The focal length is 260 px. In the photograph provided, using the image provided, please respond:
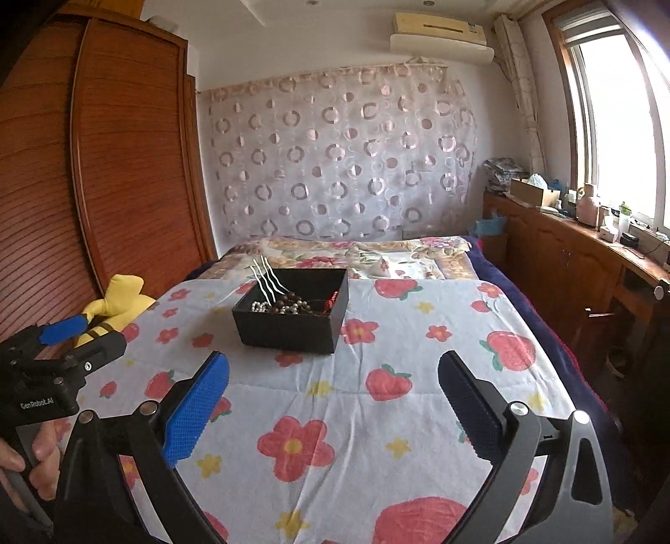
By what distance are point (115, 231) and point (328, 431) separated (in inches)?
39.44

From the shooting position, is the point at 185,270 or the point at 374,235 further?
the point at 374,235

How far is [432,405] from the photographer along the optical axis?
0.215 meters

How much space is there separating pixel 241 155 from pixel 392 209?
1.356m

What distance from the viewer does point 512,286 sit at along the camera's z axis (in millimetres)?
880

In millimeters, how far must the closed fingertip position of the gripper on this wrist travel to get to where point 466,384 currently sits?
68

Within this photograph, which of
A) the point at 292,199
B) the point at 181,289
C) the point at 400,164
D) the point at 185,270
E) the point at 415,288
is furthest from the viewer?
the point at 292,199

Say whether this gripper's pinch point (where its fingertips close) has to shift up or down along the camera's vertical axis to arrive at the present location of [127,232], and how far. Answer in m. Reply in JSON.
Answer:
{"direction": "up", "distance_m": 0.232}

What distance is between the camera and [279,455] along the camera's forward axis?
0.181 metres

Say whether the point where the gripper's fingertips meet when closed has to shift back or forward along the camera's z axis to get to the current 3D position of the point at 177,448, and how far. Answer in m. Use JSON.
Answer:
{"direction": "back", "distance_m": 0.072}

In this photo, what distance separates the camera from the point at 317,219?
2.116m

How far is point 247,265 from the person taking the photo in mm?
1193

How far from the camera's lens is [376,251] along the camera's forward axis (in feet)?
4.323

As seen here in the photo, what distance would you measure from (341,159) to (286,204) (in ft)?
1.960

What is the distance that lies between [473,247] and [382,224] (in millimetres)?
966

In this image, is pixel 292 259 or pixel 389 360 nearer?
pixel 389 360

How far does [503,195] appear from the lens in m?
1.610

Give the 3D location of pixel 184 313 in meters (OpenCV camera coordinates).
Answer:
(-0.268, 0.055, 0.404)

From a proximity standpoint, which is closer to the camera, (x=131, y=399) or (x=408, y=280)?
(x=131, y=399)

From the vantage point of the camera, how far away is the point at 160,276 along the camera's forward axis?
38.05 inches

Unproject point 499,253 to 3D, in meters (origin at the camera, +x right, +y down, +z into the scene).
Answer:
(1.195, -0.206, 1.578)

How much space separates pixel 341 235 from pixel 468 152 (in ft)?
4.270

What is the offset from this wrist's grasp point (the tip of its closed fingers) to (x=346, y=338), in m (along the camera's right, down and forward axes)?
(0.015, 0.035, 0.192)

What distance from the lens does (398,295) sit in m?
0.405

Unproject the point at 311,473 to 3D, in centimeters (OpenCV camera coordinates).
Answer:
(-1.8, 15.4, 16.5)

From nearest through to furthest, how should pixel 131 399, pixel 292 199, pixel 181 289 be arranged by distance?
pixel 131 399 < pixel 181 289 < pixel 292 199

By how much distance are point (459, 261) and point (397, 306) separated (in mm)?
882
